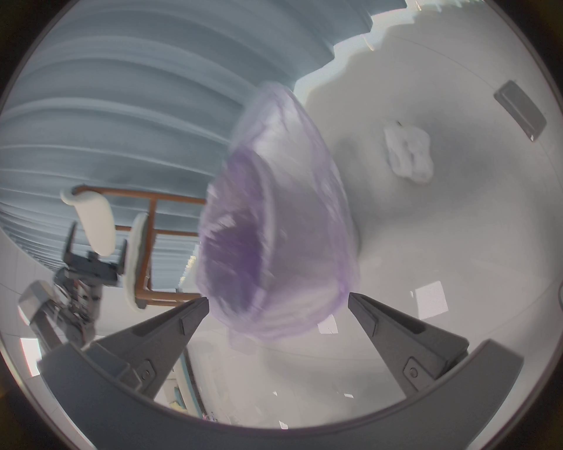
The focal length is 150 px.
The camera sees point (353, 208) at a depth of 0.301 m.
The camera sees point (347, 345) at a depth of 0.255 m.
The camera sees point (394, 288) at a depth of 0.216 m.
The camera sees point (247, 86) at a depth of 0.376 m.
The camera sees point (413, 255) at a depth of 0.201 m.
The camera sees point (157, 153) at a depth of 0.469 m.
